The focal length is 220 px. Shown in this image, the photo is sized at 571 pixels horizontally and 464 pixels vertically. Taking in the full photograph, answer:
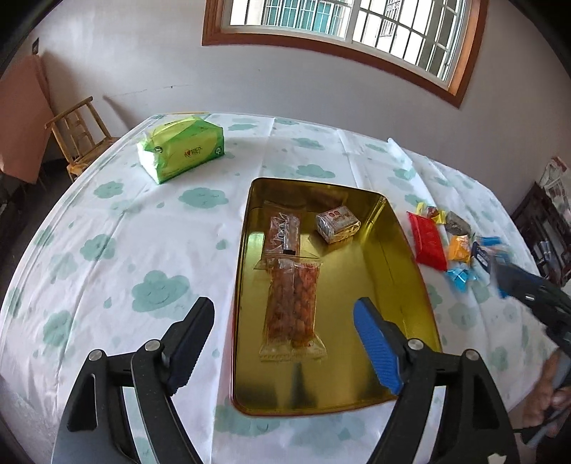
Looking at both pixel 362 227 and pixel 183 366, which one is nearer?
pixel 183 366

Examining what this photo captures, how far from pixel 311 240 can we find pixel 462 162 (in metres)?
1.650

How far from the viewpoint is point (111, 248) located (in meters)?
0.212

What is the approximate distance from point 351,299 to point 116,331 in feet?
0.814

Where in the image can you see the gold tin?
(410, 257)

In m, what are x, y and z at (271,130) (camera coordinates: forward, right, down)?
(0.461, -0.031, -0.258)

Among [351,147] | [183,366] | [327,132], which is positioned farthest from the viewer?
[327,132]

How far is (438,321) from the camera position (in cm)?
21.3

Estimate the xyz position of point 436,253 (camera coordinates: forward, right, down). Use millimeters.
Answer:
(269, 225, 16)

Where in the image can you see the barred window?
(350, 25)

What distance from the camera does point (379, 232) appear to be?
0.910 ft

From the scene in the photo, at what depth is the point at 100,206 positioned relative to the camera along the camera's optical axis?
0.822 ft

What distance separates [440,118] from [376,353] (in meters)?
1.519

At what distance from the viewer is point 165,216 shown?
258 millimetres

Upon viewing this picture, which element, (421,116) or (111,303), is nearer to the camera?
(111,303)

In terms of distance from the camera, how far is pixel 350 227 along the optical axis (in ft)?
0.852

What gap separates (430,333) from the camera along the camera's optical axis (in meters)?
0.156

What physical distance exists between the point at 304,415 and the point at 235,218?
229 millimetres

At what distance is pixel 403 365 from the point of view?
0.062m
